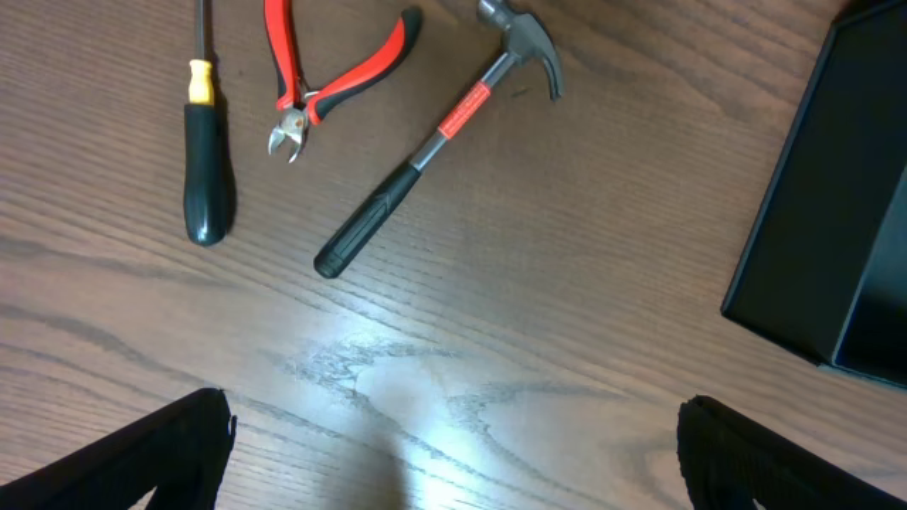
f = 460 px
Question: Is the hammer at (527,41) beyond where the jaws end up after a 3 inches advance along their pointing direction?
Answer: yes

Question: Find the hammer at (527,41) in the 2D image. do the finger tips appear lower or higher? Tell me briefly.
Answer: In the 2D image, the finger tips appear lower than the hammer at (527,41).

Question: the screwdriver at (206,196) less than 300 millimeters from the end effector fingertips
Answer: yes

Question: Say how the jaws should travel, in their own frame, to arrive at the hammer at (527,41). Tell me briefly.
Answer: You'd move 39 millimeters right, 67 millimeters up and 203 millimeters forward.

